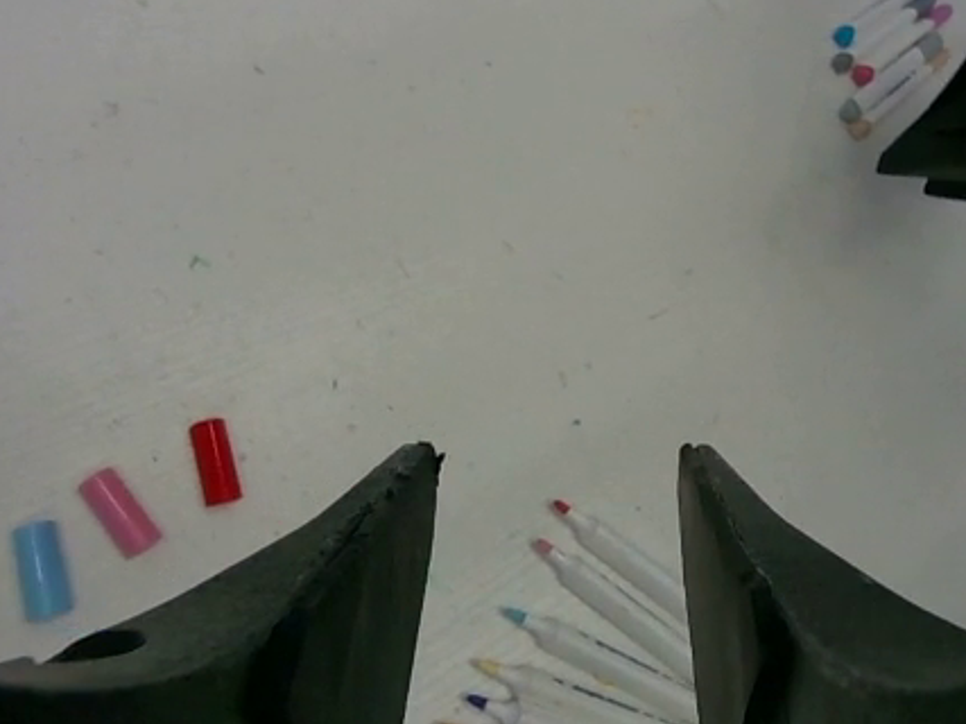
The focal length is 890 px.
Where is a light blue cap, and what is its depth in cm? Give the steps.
Location: (44, 575)
Edges: (32, 521), (51, 619)
Size in the image = sqrt((51 - 32)^2 + (619 - 521)^2) = 100 px
True size ≈ 3.2 cm
Depth = focal length * true size / size in the image = 890 * 3.2 / 100 = 28.5 cm
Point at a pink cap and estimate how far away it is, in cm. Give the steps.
Location: (102, 489)
Edges: (94, 476), (145, 548)
Size in the image = sqrt((145 - 94)^2 + (548 - 476)^2) = 88 px
True size ≈ 3.0 cm
Depth = focal length * true size / size in the image = 890 * 3.0 / 88 = 30.3 cm
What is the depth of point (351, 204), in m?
0.374
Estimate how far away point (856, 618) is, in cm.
7.8
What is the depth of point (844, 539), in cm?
45.6
